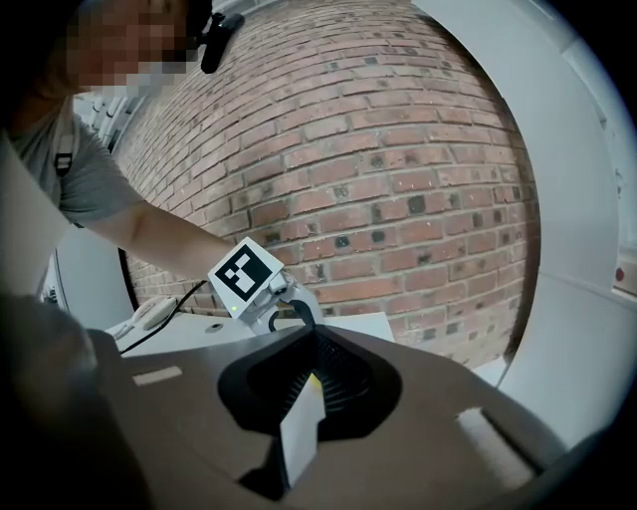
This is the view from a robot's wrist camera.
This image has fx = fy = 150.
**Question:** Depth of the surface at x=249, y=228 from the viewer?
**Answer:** About 0.395 meters

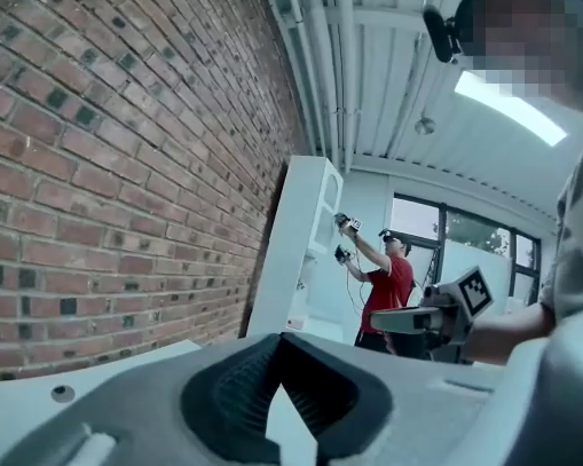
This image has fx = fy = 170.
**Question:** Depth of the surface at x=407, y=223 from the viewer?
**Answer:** About 2.341 meters

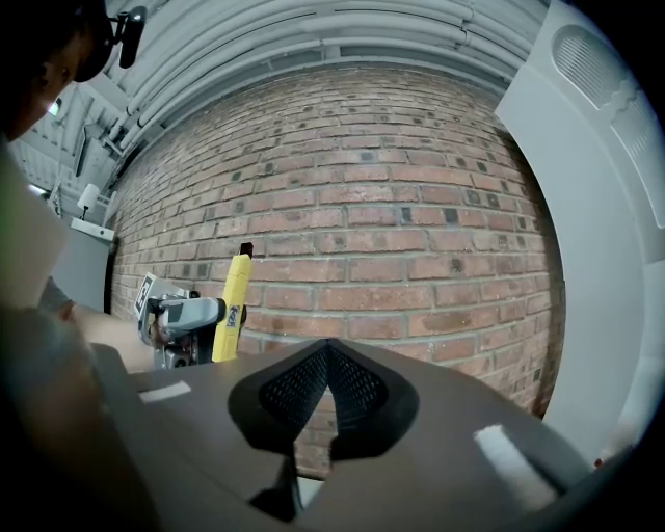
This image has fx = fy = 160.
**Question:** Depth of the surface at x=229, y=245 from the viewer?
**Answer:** About 0.369 meters

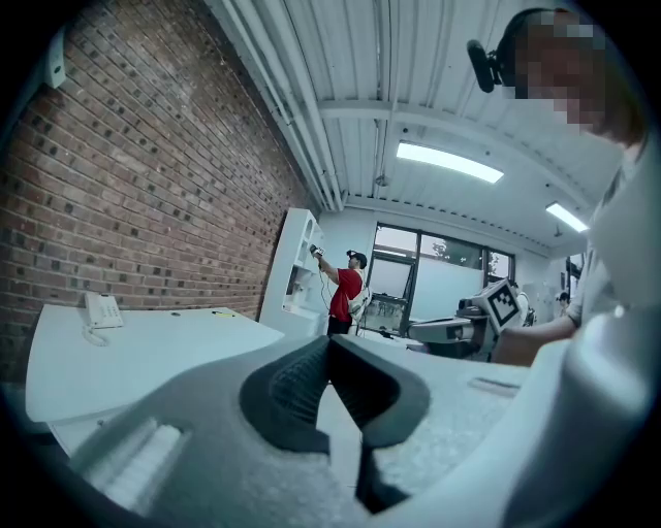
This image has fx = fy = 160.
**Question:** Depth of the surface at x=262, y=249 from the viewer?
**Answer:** About 1.570 meters

